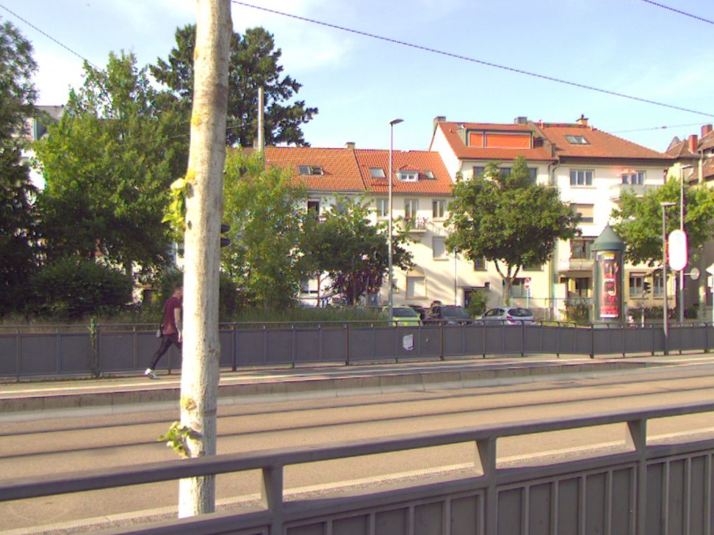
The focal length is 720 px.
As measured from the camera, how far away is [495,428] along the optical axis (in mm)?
9298

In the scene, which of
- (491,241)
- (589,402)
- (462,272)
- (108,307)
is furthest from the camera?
(462,272)

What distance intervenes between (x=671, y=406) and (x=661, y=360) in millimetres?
7635

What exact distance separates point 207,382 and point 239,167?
20497 millimetres

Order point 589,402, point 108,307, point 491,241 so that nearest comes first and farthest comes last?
point 589,402 < point 108,307 < point 491,241

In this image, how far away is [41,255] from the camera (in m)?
26.9

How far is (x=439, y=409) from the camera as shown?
1073cm

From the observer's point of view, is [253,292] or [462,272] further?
[462,272]

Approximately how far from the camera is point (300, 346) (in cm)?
1569

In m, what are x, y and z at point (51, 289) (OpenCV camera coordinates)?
(-10.40, 0.71, 23.61)

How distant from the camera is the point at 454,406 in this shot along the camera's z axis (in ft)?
36.2

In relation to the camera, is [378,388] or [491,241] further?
[491,241]

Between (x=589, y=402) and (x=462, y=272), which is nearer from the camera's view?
(x=589, y=402)

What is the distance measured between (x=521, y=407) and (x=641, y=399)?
227cm

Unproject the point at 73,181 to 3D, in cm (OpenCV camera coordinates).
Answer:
(-1231, -360, 3026)

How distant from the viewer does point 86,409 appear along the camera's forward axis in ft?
32.8

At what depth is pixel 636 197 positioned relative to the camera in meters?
52.7

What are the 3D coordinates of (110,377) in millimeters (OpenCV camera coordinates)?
(-4077, 1755, 11554)

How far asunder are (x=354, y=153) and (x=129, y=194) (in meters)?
32.8

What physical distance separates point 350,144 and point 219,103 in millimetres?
61460

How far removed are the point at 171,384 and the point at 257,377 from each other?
4.95ft

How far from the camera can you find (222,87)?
210 cm

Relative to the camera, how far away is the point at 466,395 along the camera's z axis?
1228cm
